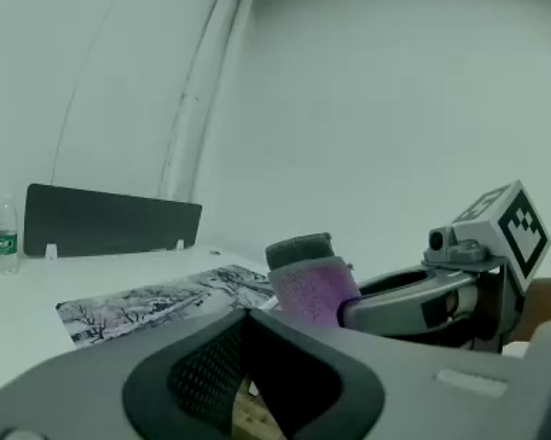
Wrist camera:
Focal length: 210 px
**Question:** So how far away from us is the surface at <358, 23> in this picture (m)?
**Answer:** about 1.036 metres

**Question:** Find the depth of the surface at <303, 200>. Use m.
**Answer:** about 1.171 metres

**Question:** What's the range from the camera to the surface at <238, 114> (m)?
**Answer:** about 1.234 metres

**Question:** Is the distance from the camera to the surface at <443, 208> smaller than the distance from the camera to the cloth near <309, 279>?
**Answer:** no

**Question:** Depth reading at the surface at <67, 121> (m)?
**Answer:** about 0.511 metres

